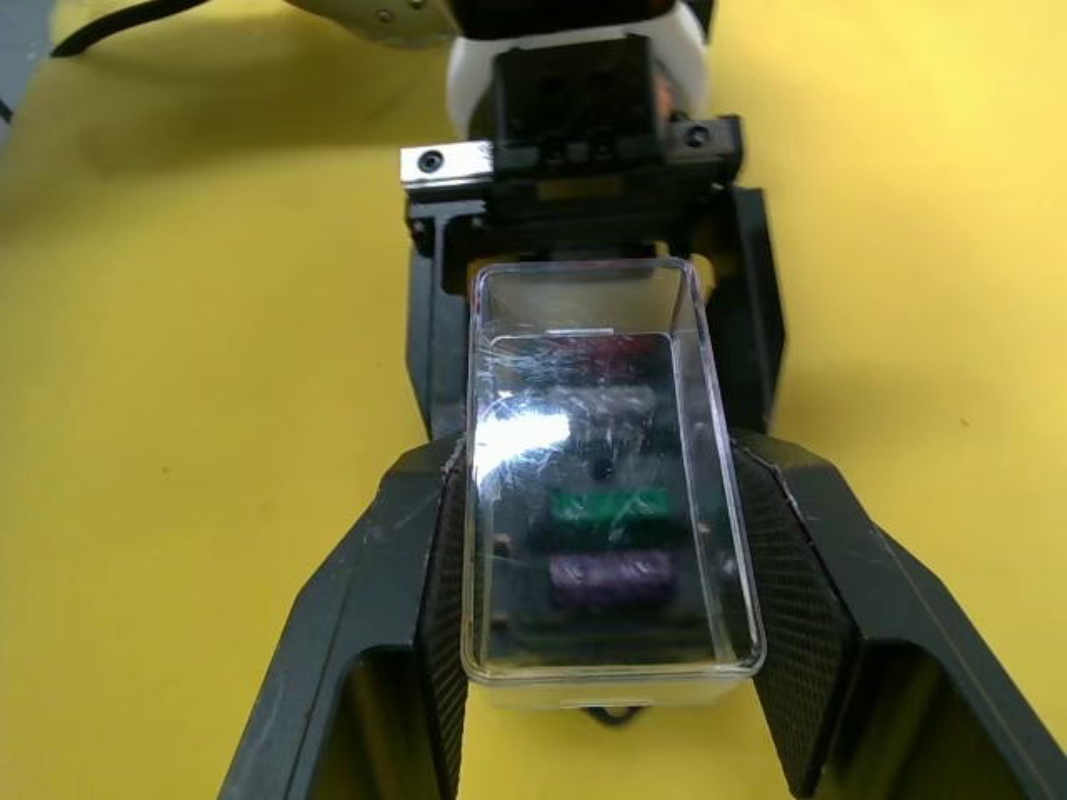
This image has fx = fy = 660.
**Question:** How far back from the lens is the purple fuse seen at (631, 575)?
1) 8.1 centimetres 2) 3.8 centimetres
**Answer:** 1

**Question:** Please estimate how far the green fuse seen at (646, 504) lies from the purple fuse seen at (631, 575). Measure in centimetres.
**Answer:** 1.0 centimetres

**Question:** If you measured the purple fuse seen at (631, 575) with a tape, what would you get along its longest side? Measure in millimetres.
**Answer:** 15 millimetres

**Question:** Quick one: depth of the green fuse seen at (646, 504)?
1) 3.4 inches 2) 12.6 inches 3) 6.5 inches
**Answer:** 1

